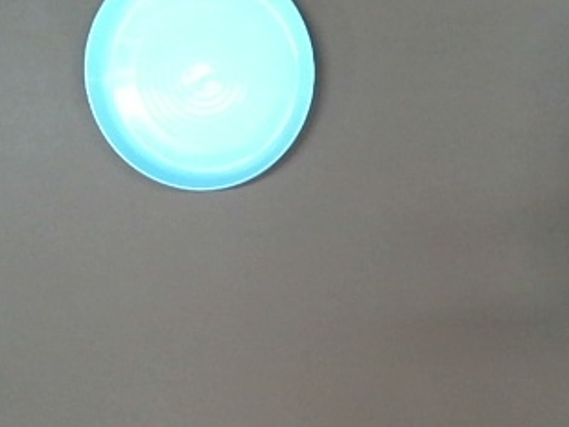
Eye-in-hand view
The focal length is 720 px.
> Please compute the straight-line distance between the spot at [413, 19] and the blue plate at pixel [199, 70].
17.7cm
> Give the depth of the spot at [243, 394] relative to the camera.
62.8cm
> How far off is the spot at [413, 19] from whoever took this picture?
58.4cm
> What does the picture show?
A light blue round plate sits on a plain brownish-grey surface, partly cut off by the top edge of the picture.
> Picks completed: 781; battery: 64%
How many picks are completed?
781 picks have been completed.
> What depth would a depth sensor at the camera report for the blue plate at pixel [199, 70]?
59.9cm
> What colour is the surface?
The surface is a brownish grey.
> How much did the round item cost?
The photo doesn't show what it cost, so I can't tell.
